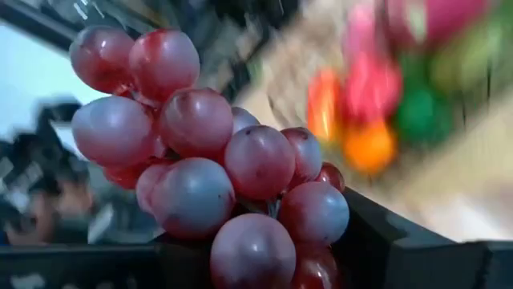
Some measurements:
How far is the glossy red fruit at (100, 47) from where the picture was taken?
8.2 centimetres

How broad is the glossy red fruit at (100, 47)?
1.9 centimetres

